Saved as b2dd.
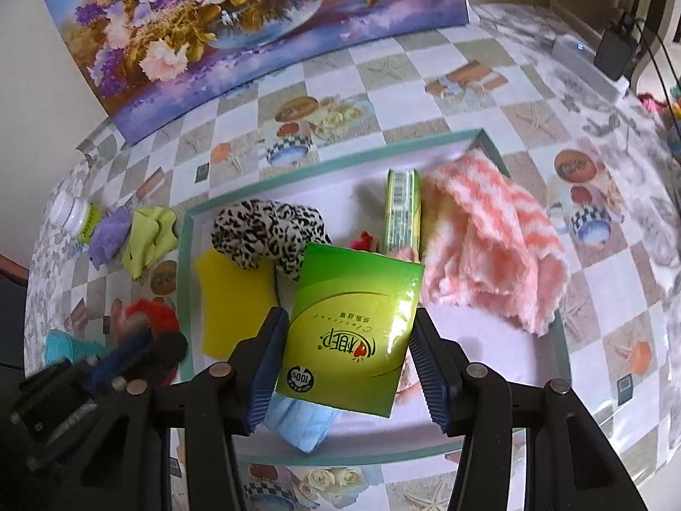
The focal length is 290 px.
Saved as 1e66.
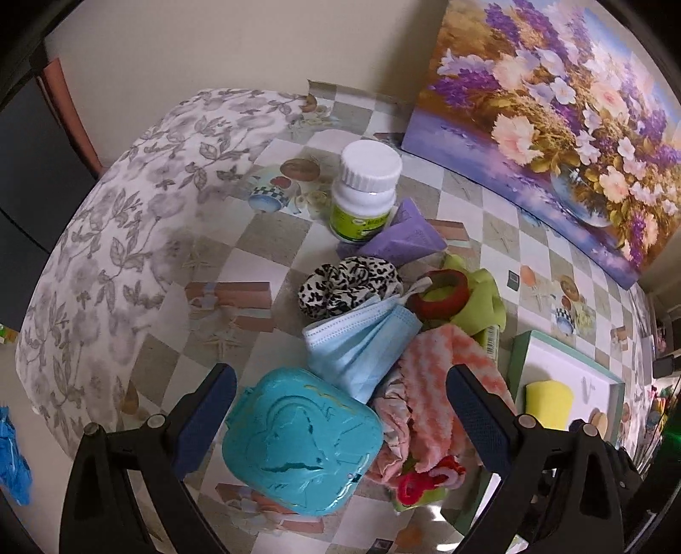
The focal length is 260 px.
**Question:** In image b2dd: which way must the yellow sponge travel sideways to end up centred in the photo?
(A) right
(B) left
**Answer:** A

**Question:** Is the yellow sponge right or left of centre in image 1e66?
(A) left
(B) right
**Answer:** B

